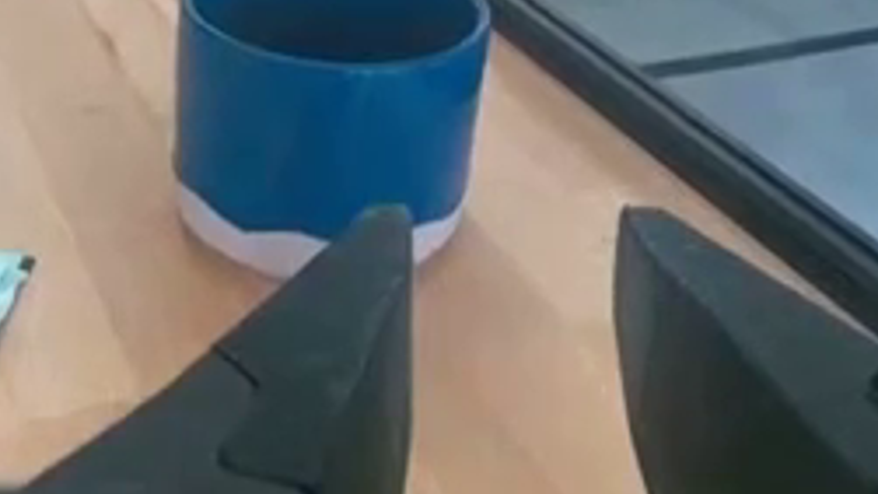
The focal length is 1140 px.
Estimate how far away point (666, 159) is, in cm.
46.1
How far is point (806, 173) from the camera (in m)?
2.097
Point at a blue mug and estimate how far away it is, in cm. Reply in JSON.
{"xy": [330, 26], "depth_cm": 41.3}
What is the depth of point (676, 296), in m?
0.086
